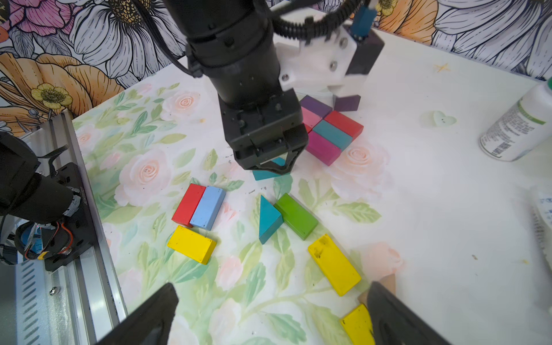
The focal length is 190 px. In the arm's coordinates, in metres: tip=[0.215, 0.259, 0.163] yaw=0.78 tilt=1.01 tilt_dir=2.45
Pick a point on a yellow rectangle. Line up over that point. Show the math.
Yellow rectangle: at (190, 244)
Spot straight below the gripper: (291, 299)
Offset right in the image ~ -0.130 m
Offset up in the image ~ 0.058 m
Image right, in the arm's axes = (cos(yaw), sin(yaw)) = (cos(0.78), sin(0.78)) = (0.711, 0.703)
Image up, in the arm's axes = (-sin(yaw), cos(yaw)) = (-0.703, 0.711)
Move = offset right * image right + offset up * image up = -0.130 * (0.711, 0.703) + 0.058 * (-0.703, 0.711) = (-0.133, -0.050) m
Goal = tip + move = (0.215, 0.259) + (-0.133, -0.050) = (0.082, 0.209) m
Length of the move = sqrt((-0.133)**2 + (-0.050)**2) = 0.142 m
Already lined up (within 0.02 m)? 0.142 >= 0.02, so no
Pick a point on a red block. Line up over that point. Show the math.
Red block: at (187, 205)
Spot straight below the gripper: (291, 299)
Offset right in the image ~ -0.146 m
Offset up in the image ~ 0.110 m
Image right, in the arm's axes = (cos(yaw), sin(yaw)) = (cos(0.78), sin(0.78)) = (0.711, 0.703)
Image up, in the arm's axes = (-sin(yaw), cos(yaw)) = (-0.703, 0.711)
Move = offset right * image right + offset up * image up = -0.146 * (0.711, 0.703) + 0.110 * (-0.703, 0.711) = (-0.181, -0.024) m
Goal = tip + move = (0.215, 0.259) + (-0.181, -0.024) = (0.034, 0.235) m
Length of the move = sqrt((-0.181)**2 + (-0.024)**2) = 0.183 m
Already lined up (within 0.02 m)? 0.183 >= 0.02, so no
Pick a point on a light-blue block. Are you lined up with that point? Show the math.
Light-blue block: at (207, 207)
Spot straight below the gripper: (291, 299)
Offset right in the image ~ -0.115 m
Offset up in the image ~ 0.107 m
Image right, in the arm's axes = (cos(yaw), sin(yaw)) = (cos(0.78), sin(0.78)) = (0.711, 0.703)
Image up, in the arm's axes = (-sin(yaw), cos(yaw)) = (-0.703, 0.711)
Move = offset right * image right + offset up * image up = -0.115 * (0.711, 0.703) + 0.107 * (-0.703, 0.711) = (-0.157, -0.005) m
Goal = tip + move = (0.215, 0.259) + (-0.157, -0.005) = (0.058, 0.254) m
Length of the move = sqrt((-0.157)**2 + (-0.005)**2) = 0.157 m
Lined up (within 0.02 m)? 0.157 >= 0.02, so no
